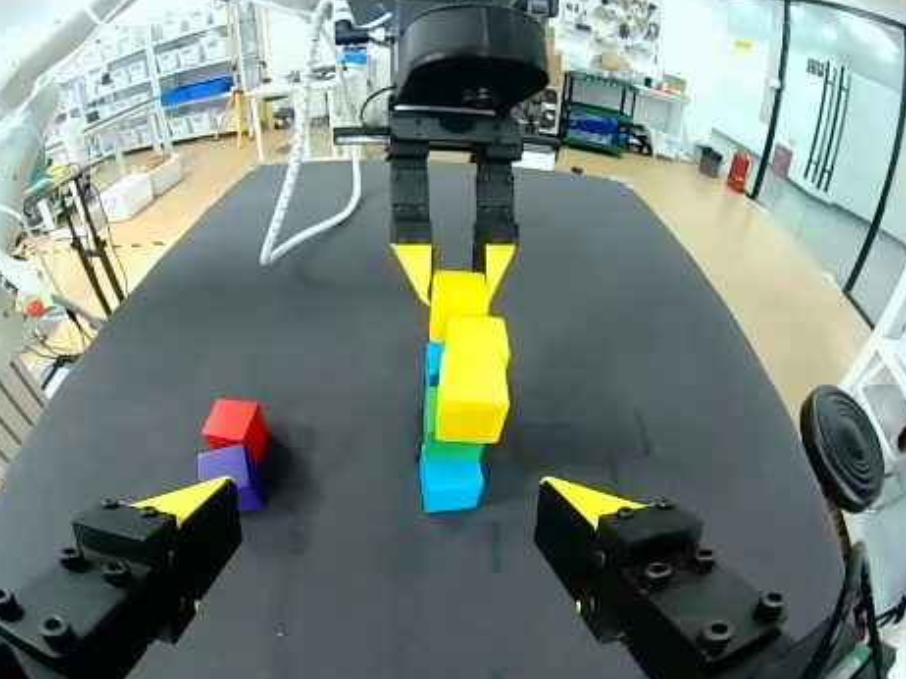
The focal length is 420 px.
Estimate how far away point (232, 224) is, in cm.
50.4
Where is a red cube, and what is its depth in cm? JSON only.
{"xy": [236, 422], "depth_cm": 23.6}
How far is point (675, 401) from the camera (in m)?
0.278
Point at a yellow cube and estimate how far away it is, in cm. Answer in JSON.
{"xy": [457, 293], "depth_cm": 23.3}
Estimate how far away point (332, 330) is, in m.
0.344
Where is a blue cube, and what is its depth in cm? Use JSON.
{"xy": [450, 481], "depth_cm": 20.9}
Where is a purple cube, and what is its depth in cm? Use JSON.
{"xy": [226, 462], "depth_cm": 21.4}
